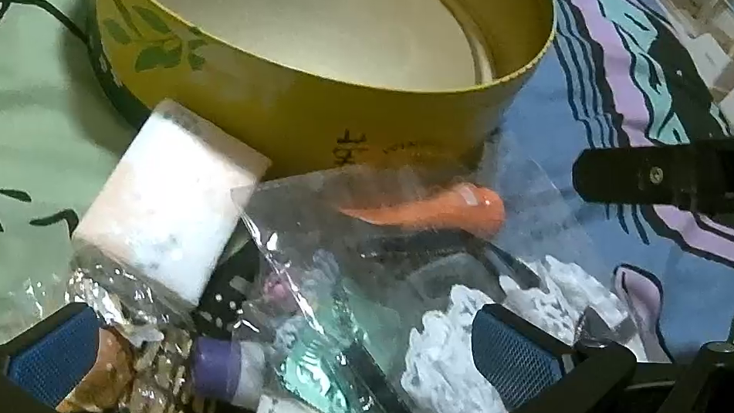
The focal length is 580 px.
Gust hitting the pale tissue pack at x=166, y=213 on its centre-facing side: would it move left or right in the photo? Left.
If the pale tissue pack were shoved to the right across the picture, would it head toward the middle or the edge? The middle.
